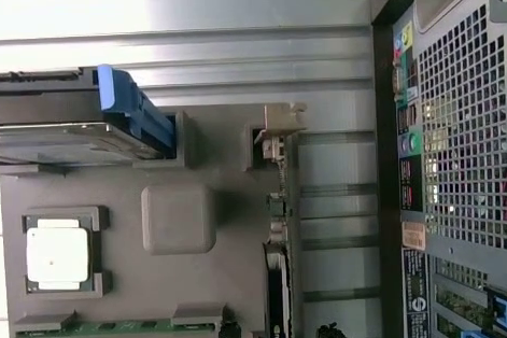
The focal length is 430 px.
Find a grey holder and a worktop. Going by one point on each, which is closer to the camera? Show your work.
Grey holder: at (175, 214), depth ≈ 17.2 cm
Worktop: at (132, 22), depth ≈ 31.3 cm
Depths: 17.2 < 31.3
Closer: grey holder
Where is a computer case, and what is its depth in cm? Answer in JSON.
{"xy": [487, 162], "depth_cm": 19.5}
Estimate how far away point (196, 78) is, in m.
0.316
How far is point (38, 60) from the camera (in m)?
0.313
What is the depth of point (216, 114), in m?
0.311
